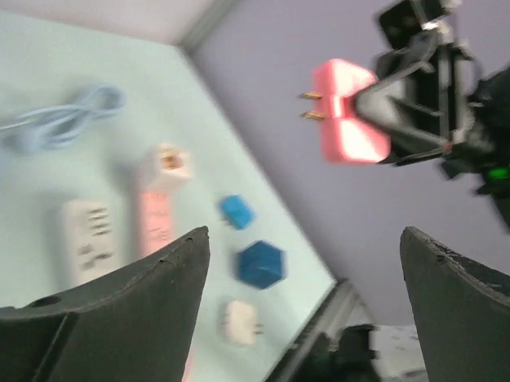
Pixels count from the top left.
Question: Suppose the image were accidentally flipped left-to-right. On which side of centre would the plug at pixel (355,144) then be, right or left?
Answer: left

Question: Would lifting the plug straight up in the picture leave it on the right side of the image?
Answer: yes

